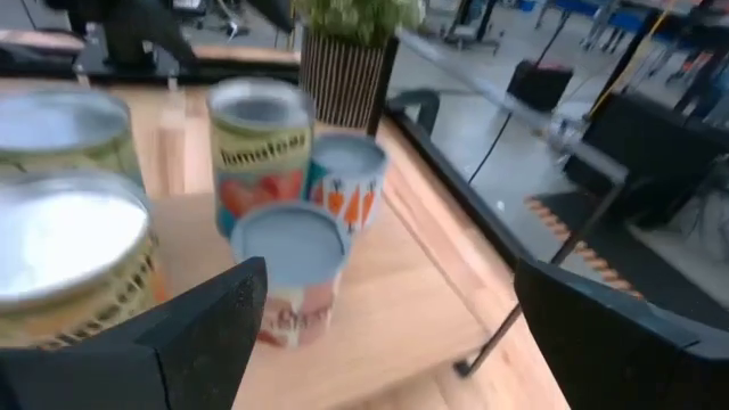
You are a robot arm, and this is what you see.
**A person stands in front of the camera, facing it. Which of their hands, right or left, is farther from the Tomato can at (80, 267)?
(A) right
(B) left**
B

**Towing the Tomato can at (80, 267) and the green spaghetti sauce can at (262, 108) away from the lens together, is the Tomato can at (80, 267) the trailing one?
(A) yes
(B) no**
A

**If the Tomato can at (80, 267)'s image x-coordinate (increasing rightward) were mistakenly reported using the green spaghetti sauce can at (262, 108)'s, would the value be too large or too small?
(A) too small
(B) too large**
B

